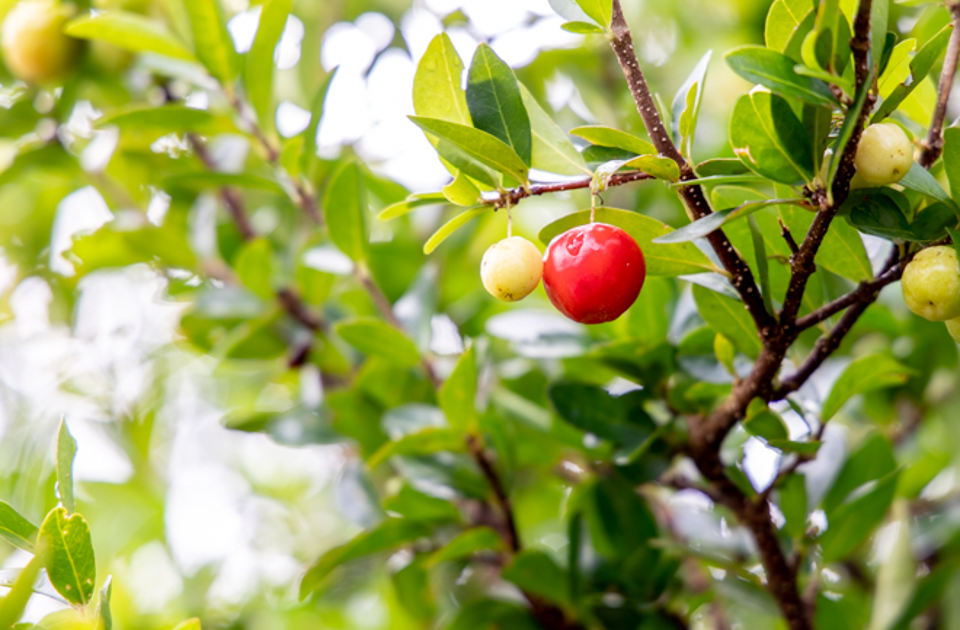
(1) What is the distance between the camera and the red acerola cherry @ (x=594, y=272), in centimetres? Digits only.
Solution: 25.4
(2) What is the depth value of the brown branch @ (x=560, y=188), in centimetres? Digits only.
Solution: 25.8
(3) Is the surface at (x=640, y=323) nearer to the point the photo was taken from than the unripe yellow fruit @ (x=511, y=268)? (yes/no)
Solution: No.
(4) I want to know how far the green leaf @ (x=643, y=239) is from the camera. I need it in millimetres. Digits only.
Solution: 271
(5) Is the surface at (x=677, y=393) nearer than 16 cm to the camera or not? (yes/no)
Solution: No.
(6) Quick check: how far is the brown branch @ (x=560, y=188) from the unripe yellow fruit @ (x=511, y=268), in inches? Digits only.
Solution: 0.8
